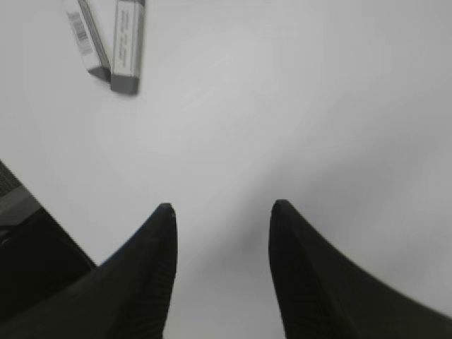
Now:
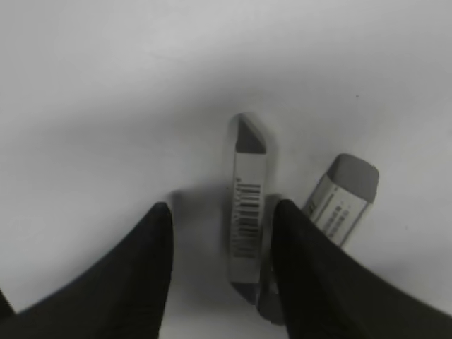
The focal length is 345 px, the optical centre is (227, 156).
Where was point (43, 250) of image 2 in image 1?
[7, 109]
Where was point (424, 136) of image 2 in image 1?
out of view
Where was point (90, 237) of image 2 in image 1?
[27, 90]
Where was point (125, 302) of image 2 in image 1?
on the gripper
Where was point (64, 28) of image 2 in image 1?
out of view
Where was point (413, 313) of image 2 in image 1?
on the gripper
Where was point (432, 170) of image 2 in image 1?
out of view
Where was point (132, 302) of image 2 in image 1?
on the gripper
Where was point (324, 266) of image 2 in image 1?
on the gripper
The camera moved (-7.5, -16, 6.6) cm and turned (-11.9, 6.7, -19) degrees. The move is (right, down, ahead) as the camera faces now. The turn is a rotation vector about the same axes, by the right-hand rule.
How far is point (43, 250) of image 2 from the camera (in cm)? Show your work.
Same point in image 1: (7, 109)
Lens distortion: small
Without the rotation = (7, 109) rotated by (11.9, -6.7, 19) degrees = (-29, -64)
Parallax in y = -64 - 250 = -314 px
Pixels from centre = -64 - 156 = -220 px
Depth = (focal length * move down - pixels from centre * move ahead) / parallax = (345 * (-16) - (-220) * 6.6) / (-314) = (-5520 - (-1452)) / (-314) = -4068 / (-314) = 13.0 cm
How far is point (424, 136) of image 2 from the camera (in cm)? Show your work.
Same point in image 1: out of view, so can't triangulate
Depth by eye ~ 10.8 cm
